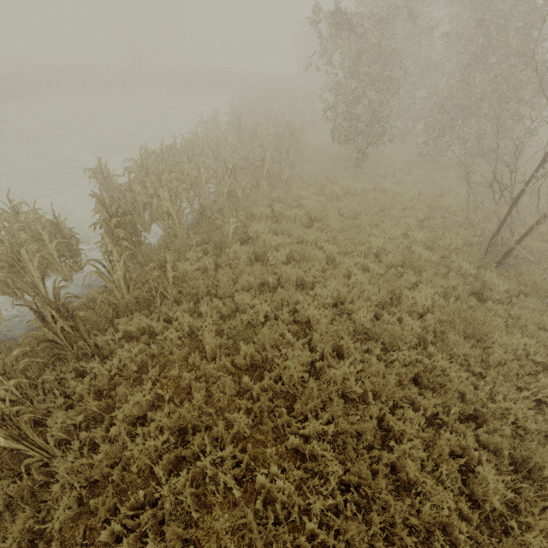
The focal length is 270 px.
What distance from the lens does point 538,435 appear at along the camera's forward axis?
4.34m

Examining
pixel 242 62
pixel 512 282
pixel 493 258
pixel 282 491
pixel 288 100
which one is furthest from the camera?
pixel 242 62

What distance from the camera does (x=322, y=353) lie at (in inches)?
211

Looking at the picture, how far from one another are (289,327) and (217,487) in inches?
111

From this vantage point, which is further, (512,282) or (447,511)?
(512,282)

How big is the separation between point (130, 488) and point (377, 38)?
13684 millimetres

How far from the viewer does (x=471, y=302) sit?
6.30 m

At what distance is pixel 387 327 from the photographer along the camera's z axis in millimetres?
5348

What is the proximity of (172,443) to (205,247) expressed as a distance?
4.92 meters

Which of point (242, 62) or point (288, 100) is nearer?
point (288, 100)

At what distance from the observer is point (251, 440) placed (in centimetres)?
421

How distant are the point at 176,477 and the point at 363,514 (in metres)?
2.57

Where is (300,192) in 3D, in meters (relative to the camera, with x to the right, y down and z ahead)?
(0.96, -2.92, 9.80)

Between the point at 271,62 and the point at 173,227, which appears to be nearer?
the point at 173,227

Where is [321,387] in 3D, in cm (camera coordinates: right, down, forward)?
(75, 179, 433)

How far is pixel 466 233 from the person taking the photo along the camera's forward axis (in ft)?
26.8

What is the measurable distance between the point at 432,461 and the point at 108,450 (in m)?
4.40

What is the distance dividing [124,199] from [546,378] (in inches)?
476

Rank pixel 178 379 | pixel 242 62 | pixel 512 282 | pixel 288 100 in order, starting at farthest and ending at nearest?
pixel 242 62, pixel 288 100, pixel 512 282, pixel 178 379

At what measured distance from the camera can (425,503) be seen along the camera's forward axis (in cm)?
343

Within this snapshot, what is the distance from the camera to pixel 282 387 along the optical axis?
4621mm

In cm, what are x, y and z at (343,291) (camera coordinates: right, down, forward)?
(156, 39, 614)

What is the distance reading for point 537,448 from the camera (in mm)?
3982
